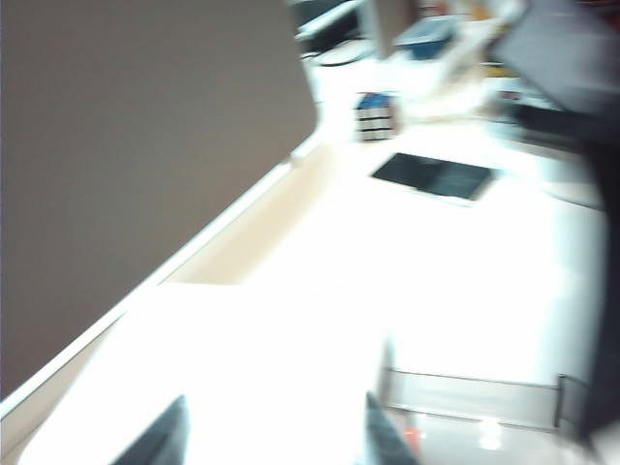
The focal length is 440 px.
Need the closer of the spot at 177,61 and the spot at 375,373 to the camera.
spot at 375,373
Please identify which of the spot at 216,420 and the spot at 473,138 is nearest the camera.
spot at 216,420
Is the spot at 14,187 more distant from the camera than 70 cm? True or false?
false
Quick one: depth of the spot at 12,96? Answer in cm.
38.2
